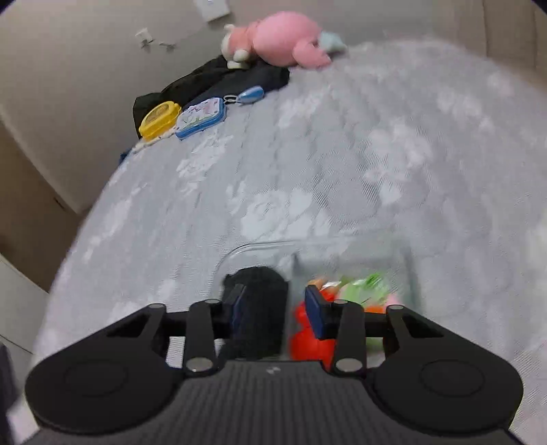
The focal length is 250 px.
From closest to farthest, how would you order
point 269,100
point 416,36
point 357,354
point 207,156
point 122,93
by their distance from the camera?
point 357,354
point 207,156
point 269,100
point 416,36
point 122,93

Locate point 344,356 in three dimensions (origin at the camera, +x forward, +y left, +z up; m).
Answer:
(0.062, -0.020, -0.035)

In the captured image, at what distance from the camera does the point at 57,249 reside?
61.84 inches

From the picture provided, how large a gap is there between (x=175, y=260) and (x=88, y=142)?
1608 mm

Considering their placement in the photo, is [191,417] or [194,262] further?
[194,262]

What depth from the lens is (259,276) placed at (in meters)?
0.214

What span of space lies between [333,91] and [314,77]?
158 mm

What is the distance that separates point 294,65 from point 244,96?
31.3cm

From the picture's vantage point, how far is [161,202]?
0.468 meters

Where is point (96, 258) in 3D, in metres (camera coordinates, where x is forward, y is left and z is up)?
(0.428, 0.362, -0.059)

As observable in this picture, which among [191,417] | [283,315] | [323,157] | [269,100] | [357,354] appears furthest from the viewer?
[269,100]

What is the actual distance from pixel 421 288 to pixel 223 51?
103.9 centimetres

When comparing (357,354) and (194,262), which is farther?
(194,262)

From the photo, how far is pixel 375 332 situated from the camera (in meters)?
0.083

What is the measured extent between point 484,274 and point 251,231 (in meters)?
0.294

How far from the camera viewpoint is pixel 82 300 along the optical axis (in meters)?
0.365

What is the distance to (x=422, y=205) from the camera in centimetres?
27.6

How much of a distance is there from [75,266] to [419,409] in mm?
627

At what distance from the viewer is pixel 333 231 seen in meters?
0.299

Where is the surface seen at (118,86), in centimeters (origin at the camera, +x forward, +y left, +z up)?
(105.9, 86.3, 79.8)

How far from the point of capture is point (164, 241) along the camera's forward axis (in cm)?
38.7

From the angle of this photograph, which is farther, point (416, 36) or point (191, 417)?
point (416, 36)

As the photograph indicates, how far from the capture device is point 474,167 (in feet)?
0.917
